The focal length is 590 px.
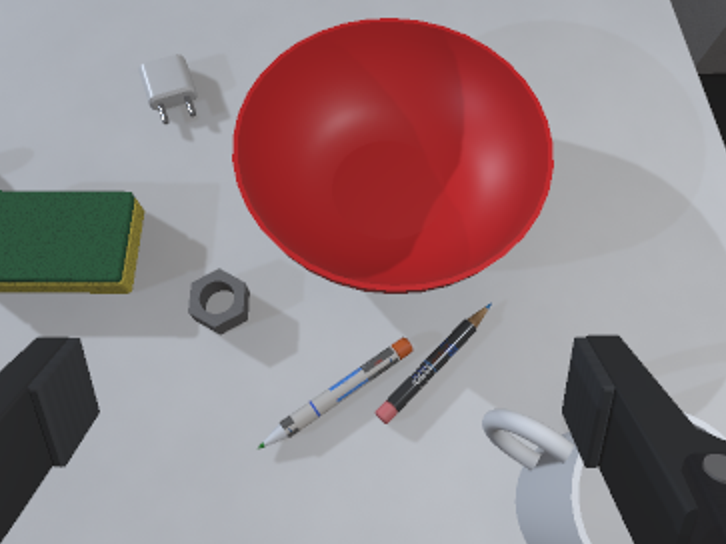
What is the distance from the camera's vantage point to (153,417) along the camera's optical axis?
34.0 cm

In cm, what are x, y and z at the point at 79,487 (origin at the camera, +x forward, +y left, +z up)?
(32.6, 15.6, -11.8)

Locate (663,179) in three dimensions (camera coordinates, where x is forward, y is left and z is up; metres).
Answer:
(0.404, -0.206, 0.064)

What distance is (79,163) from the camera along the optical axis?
1.322 feet

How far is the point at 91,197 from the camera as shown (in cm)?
36.5

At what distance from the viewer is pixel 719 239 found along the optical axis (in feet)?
1.271

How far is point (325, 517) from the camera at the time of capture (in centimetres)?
32.1

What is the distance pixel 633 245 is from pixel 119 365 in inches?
13.02

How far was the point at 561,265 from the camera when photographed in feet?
1.243

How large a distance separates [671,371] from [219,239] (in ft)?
0.955

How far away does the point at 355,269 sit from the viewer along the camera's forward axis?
35.7 cm

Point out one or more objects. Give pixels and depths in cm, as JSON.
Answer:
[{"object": "bowl", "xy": [393, 155], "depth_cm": 40.4}, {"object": "pen", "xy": [431, 367], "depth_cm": 34.3}, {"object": "nut", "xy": [211, 289], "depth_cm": 36.1}, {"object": "sponge", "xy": [55, 243], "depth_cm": 35.3}, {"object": "plug", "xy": [169, 85], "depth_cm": 40.9}]

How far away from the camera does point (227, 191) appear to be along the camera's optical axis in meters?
0.396
